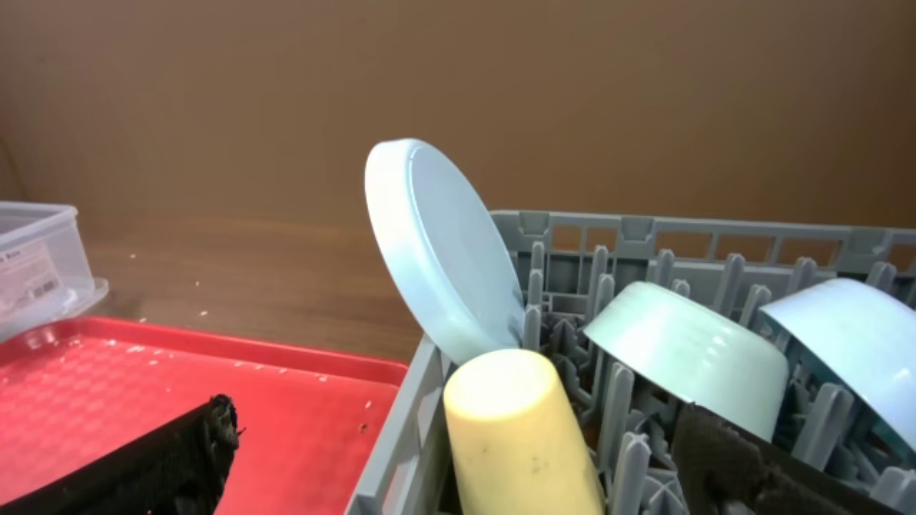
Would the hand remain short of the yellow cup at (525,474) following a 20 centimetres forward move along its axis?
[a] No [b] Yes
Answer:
a
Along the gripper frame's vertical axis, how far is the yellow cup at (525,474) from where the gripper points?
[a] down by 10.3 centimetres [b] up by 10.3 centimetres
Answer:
a
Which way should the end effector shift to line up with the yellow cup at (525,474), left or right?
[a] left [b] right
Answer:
b
